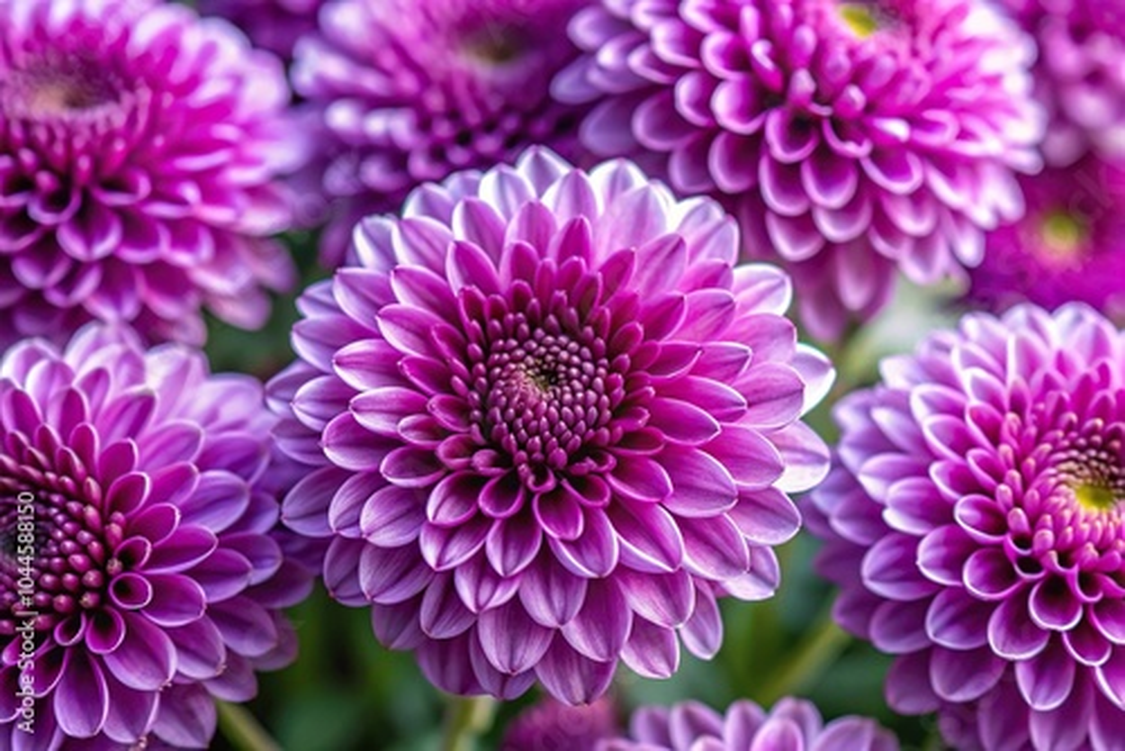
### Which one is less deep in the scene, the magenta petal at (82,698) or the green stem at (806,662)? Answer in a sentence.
Of the magenta petal at (82,698) and the green stem at (806,662), the shallower in depth is the magenta petal.

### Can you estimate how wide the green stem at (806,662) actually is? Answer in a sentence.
The width of the green stem at (806,662) is 0.2 inches.

